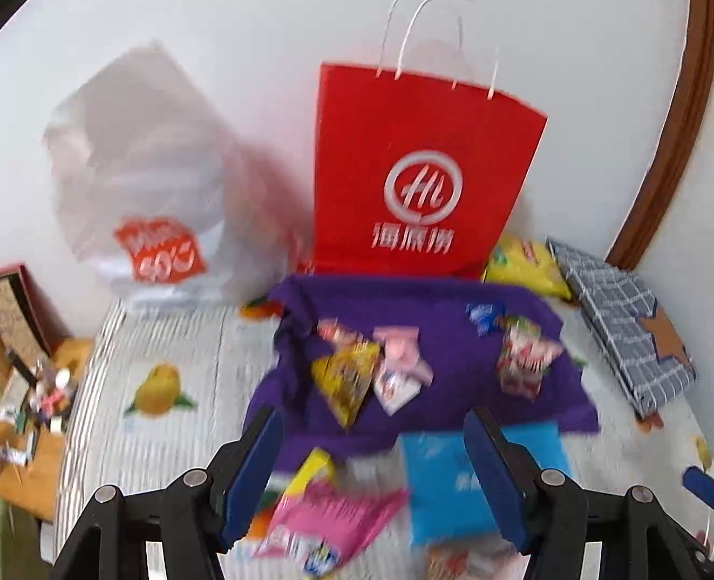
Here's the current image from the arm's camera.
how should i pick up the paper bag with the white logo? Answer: lift it gently by its string handles so the paper doesn't tear or crumple.
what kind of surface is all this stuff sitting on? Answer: it's on a light striped covering with a fruit print, up against a pale wall.
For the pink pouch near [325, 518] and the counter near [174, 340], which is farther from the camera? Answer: It's the counter.
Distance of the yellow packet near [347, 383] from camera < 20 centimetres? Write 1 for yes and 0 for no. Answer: 0
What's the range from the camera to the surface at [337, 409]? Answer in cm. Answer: Approximately 27.1 centimetres.
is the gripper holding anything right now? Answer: no, the fingers look open and there's nothing held between them.
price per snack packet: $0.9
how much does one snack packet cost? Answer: one snack packet costs $0.9.
